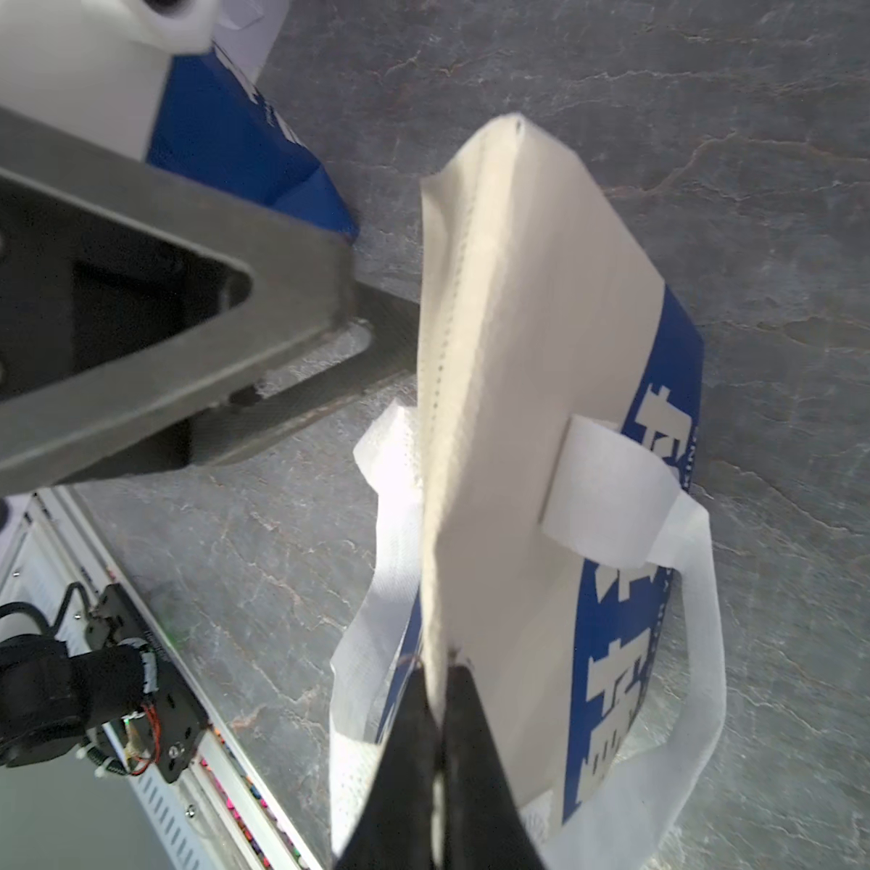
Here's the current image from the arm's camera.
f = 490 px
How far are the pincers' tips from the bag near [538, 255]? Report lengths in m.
~0.080m.
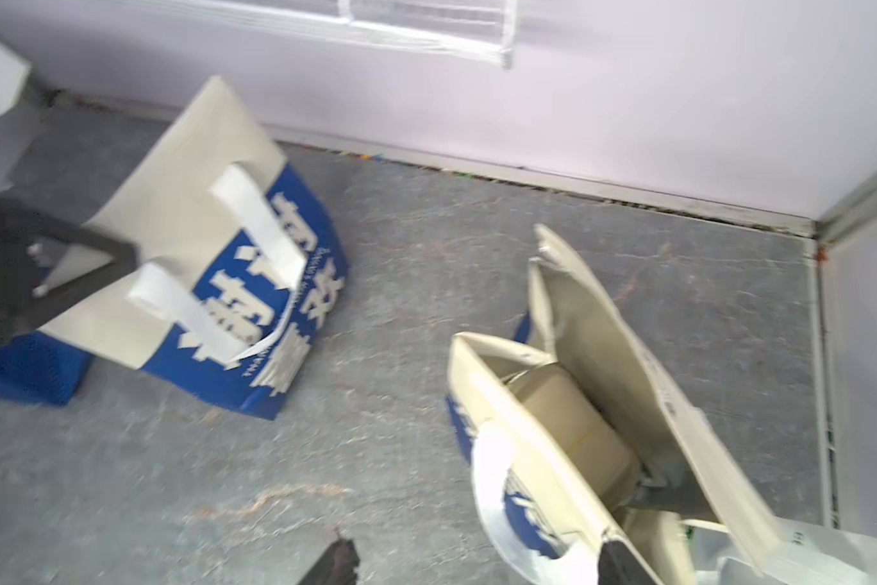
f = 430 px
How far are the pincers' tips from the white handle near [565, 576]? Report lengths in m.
~0.231m.
